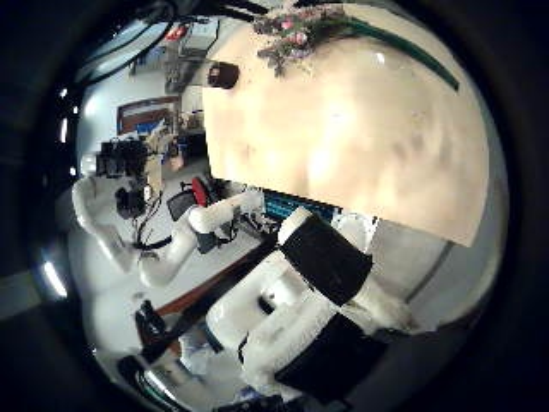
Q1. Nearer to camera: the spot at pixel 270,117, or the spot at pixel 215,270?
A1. spot at pixel 270,117

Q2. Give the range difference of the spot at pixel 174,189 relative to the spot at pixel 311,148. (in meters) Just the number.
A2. 1.877

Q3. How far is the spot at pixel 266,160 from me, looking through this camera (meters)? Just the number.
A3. 0.458

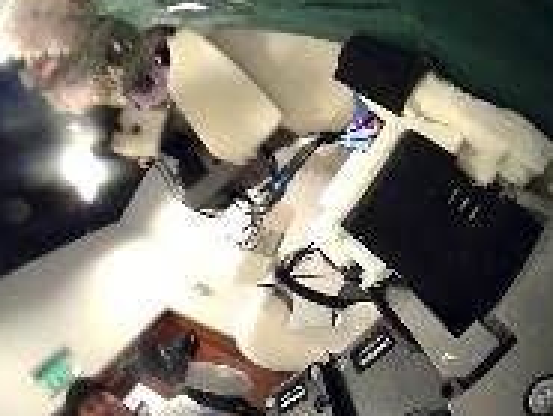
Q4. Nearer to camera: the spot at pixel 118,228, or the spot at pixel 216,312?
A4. spot at pixel 216,312

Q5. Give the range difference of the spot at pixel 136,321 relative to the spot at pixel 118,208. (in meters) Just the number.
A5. -1.451

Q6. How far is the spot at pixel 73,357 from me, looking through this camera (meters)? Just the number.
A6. 0.928

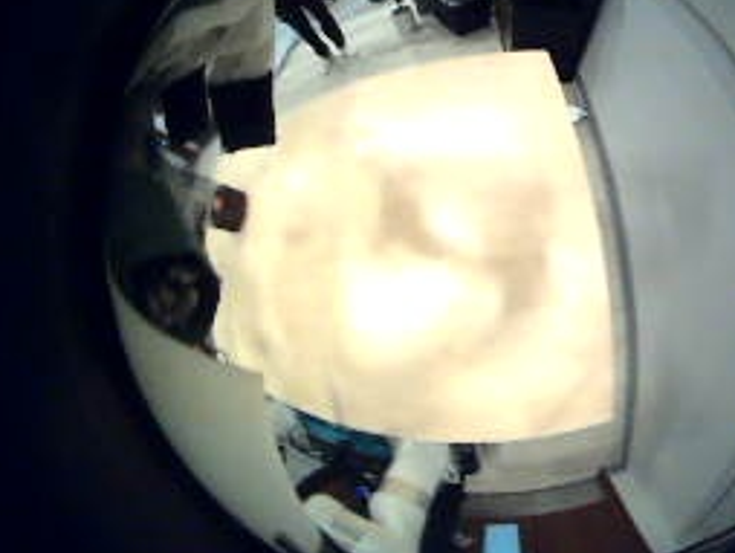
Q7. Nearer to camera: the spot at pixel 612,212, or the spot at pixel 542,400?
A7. spot at pixel 542,400

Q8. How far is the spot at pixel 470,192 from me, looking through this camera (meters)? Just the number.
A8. 0.298

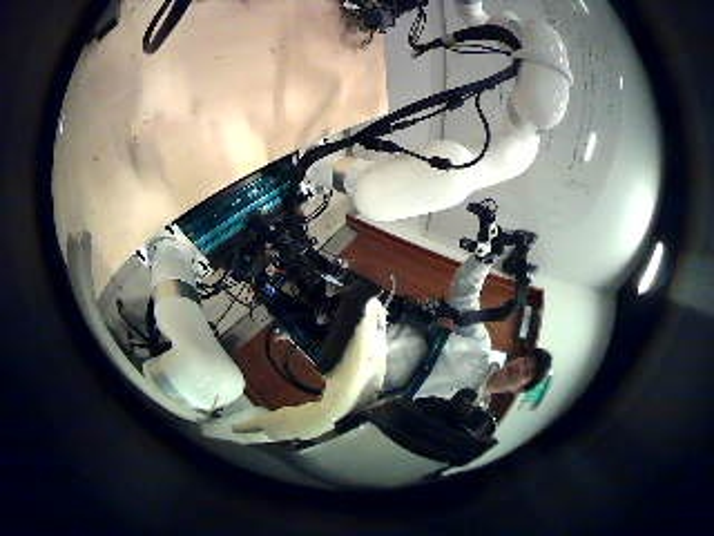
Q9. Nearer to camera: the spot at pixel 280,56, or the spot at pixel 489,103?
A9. spot at pixel 280,56

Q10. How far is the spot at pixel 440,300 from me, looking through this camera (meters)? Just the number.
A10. 0.486

